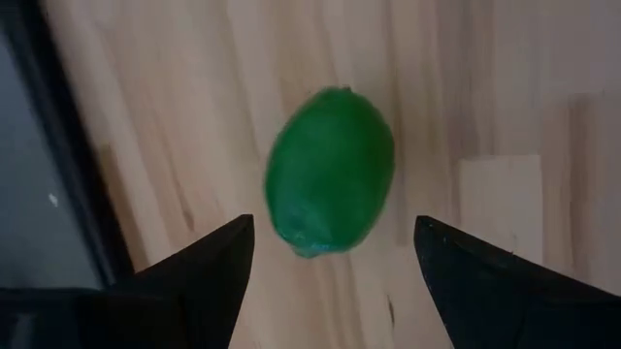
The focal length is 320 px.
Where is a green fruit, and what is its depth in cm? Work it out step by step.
Location: (331, 165)
Endpoints: (273, 146), (384, 201)
Size in the image = √((384 − 273)² + (201 − 146)²) = 124 px
Actual size ≈ 5.7 cm
Depth = focal length × actual size ÷ size in the image = 320 × 5.7 ÷ 124 = 14.7 cm
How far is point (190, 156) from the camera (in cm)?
21.8
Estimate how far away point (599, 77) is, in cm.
15.4
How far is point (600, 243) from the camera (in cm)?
17.4
